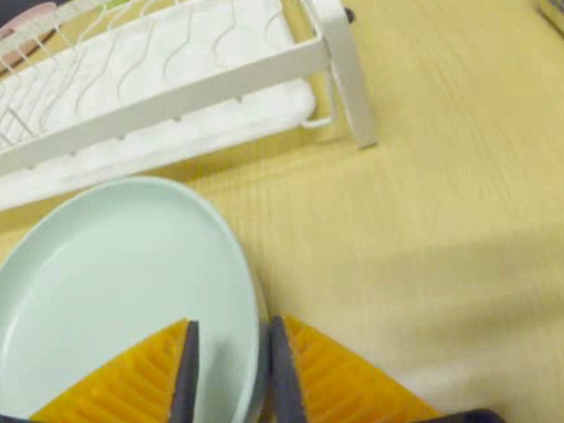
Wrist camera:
Estimate, in the real 3D scene, the distance from the wooden bench at x=542, y=201 to the pale green plate at x=104, y=292. I need it in centimeters. Roughly is fine. Reply in plain English.
=> Estimated: 23 cm.
Distance between the point at x=283, y=142 and the point at x=79, y=279 please
I need it in centimeters. Roughly is fine. Reply in plain English.
=> Close to 15 cm.
How far away does the wooden bench at x=542, y=201 sit from the point where this was shot in centimeters? Roughly is fine. Reply in plain English.
=> I'd say 18 cm.
I want to know how far the pale green plate at x=104, y=292 is from the camera. I need it in centimeters. Roughly is fine. Reply in plain English.
=> It's about 21 cm away.
Tell me the distance from the viewpoint to the point at x=399, y=146. I need it in centimeters. Roughly is fine. Reply in plain English.
=> 23 cm or so.
What is the distance between the camera and the point at x=79, y=279 in centimeters? Roughly is fine. Reply in plain English.
=> Roughly 22 cm from the viewpoint.
